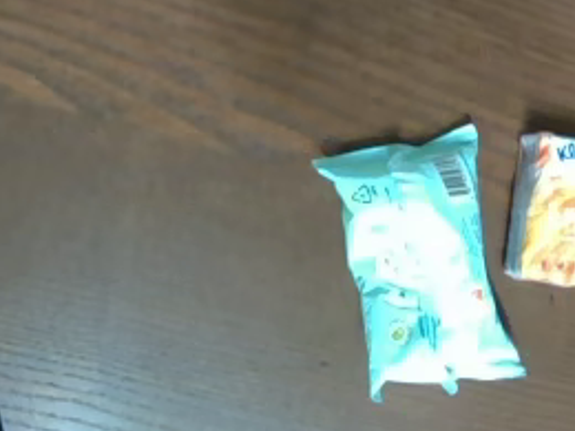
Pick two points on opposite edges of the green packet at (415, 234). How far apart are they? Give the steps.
Physical span ≈ 12.2 cm
Opposite edges: (394, 144), (452, 391)
Span in pixels = √((452 - 394)² + (391 - 144)²) = 254 px
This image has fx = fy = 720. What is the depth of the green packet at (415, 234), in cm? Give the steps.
Distance = focal length · physical span / span in pixels = 720 · 12.2 / 254 = 34.6 cm
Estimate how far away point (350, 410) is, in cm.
35.9
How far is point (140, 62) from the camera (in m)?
0.35
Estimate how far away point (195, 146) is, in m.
0.35
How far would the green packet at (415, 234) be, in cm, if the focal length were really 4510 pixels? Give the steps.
Distance = focal length · physical span / span in pixels = 4510 · 12.2 / 254 = 216.6 cm
